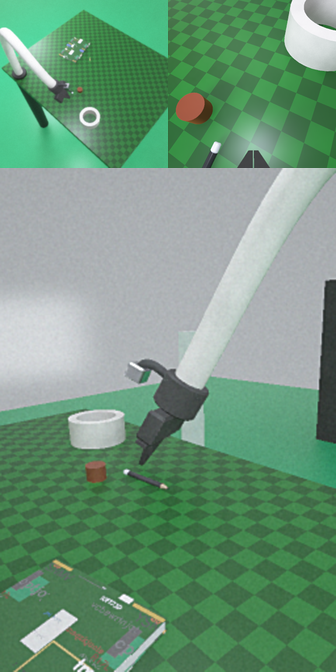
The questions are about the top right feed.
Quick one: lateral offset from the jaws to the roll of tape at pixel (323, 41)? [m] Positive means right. +0.070
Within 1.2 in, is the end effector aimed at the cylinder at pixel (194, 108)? No
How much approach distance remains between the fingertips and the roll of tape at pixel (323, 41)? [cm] 1.0
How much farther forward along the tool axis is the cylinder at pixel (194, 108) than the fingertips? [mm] 9
